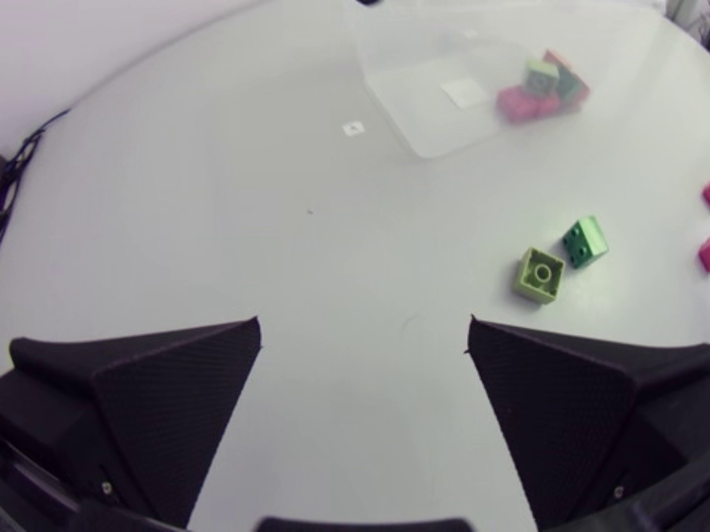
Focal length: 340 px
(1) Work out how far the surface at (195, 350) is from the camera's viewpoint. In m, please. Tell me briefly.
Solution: Roughly 0.070 m.
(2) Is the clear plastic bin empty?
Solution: No, it holds some bricks
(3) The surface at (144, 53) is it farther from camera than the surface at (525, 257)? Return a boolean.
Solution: true
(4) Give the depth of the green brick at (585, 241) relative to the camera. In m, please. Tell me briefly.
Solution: Close to 0.215 m.
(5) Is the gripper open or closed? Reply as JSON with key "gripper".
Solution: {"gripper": "open"}
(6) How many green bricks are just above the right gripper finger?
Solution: Two bricks
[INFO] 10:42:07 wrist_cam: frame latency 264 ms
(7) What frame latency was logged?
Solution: The logged frame latency was 264 ms.
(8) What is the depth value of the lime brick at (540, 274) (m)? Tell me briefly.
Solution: It's roughly 0.229 m from the lens.
